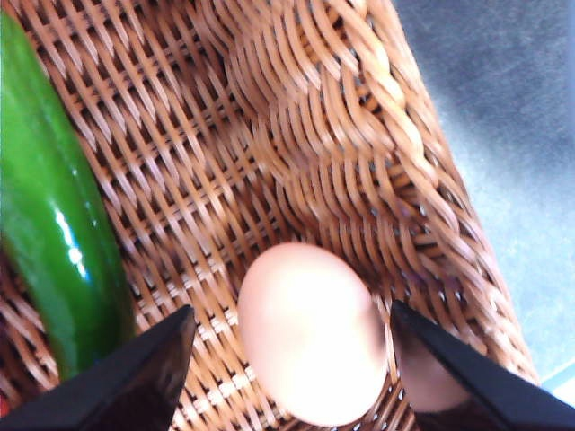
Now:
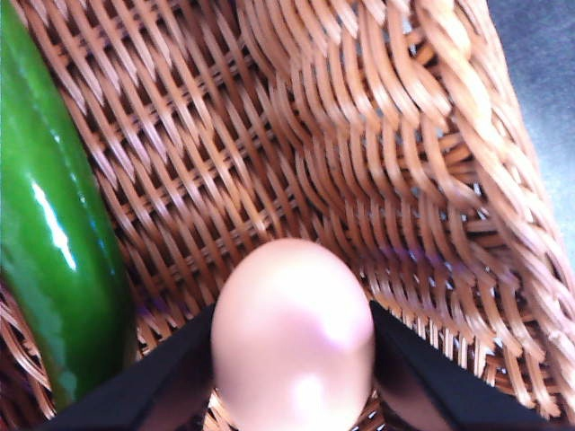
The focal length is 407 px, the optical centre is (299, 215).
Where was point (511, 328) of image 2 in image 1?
[457, 325]
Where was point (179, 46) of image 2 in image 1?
[176, 94]
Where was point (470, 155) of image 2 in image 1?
[410, 182]
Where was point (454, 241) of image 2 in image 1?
[405, 253]
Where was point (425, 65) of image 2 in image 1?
[372, 112]
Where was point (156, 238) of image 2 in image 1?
[155, 257]
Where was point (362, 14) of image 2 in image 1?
[323, 72]
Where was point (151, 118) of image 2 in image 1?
[152, 154]
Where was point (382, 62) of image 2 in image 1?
[339, 109]
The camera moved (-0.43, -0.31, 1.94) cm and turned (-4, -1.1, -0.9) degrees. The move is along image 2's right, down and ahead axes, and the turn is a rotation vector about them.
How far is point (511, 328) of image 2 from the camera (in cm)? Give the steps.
Match in image 1: (457, 325)
Lens distortion: small
With the camera's turn undone = (457, 325) rotated by (4, 1.1, 0.9) degrees = (462, 298)
Disparity in x = 462 - 511 = -49 px
Pixels from centre = 462 - 299 = 163 px
Depth = (focal length × move right - pixels from centre × move ahead) / disparity = (407 × (-0.43) - 163 × 1.94) / (-49) = (-175.01 - 316.22) / (-49) = -491.23 / (-49) = 10.0 cm
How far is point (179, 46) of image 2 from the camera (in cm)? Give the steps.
Match in image 1: (176, 94)
Lens distortion: small
With the camera's turn undone = (176, 94) rotated by (4, 1.1, 0.9) degrees = (184, 61)
Disparity in y = 61 - 46 = 15 px
Pixels from centre = 61 - 215 = -154 px
Depth = (focal length × move down - pixels from centre × move ahead) / disparity = (407 × (-0.31) - (-154) × 1.94) / 15 = (-126.17 - (-298.76)) / 15 = 172.59 / 15 = 11.5 cm
